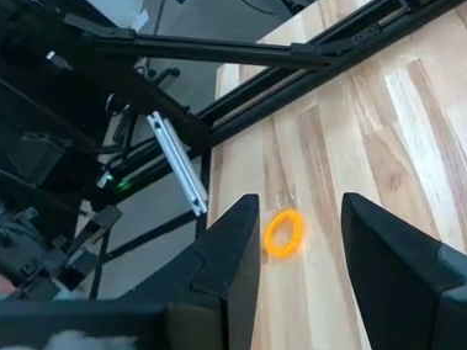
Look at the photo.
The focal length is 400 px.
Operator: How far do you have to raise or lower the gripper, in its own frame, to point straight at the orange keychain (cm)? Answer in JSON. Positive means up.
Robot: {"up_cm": -16.9}
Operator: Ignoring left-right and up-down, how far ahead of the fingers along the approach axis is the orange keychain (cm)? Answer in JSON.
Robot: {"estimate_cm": 28.6}
